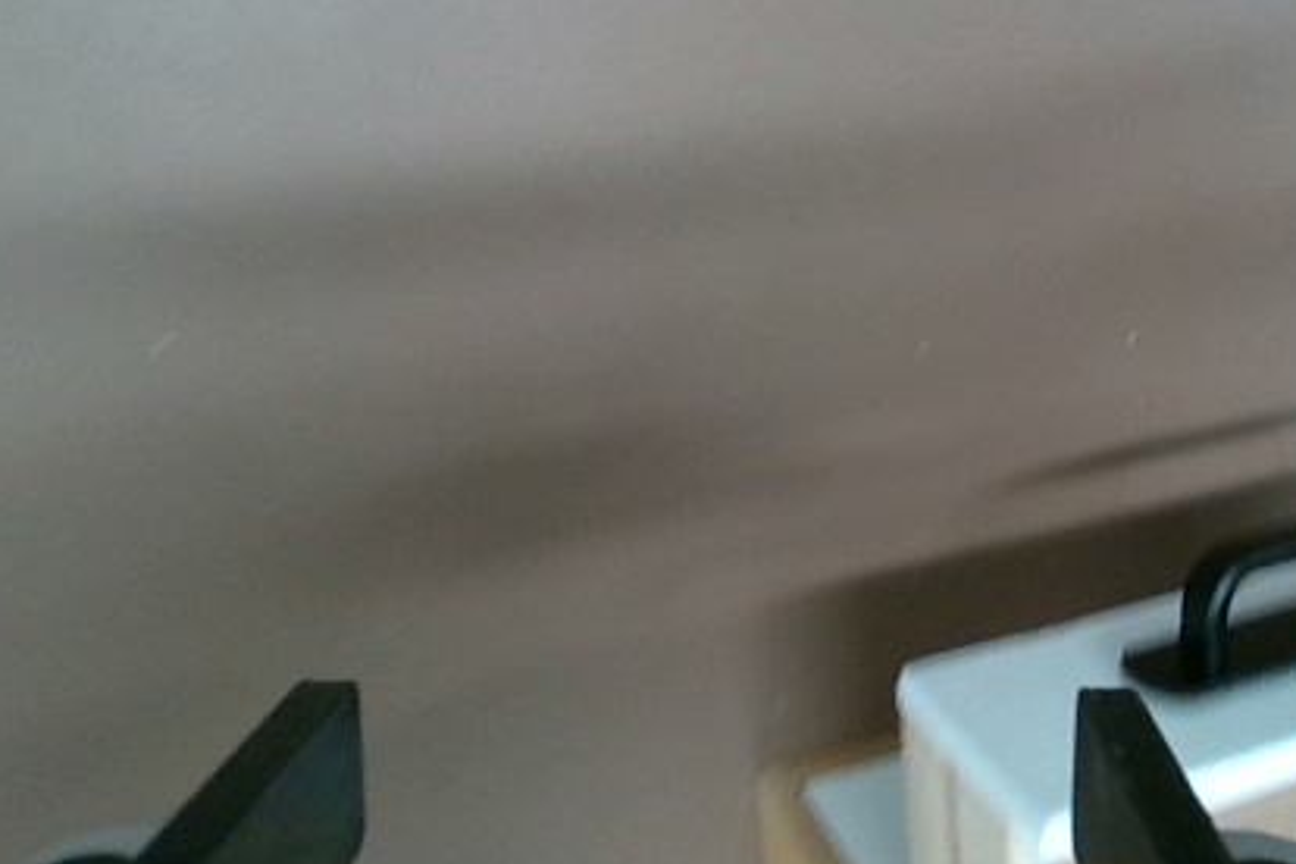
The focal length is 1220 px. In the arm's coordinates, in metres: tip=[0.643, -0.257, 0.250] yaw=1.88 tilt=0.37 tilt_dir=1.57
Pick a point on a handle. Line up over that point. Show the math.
Handle: at (1216, 577)
Spot straight below the gripper: (493, 301)
Offset right in the image ≈ 0.175 m
Offset up in the image ≈ -0.065 m
Image right, in the arm's axes = (cos(yaw), sin(yaw)) = (cos(1.88), sin(1.88)) = (-0.304, 0.953)
Image up, in the arm's axes = (-sin(yaw), cos(yaw)) = (-0.953, -0.304)
Move = offset right × image right + offset up × image up = 0.175 × (-0.304, 0.953) + (-0.065) × (-0.953, -0.304) = (0.009, 0.187) m
Goal = tip + move = (0.643, -0.257) + (0.009, 0.187) = (0.652, -0.070) m
Length of the move = √(0.009² + 0.187²) = 0.187 m
Lined up before the move (within 0.02 m)? 0.187 ≥ 0.02, so no
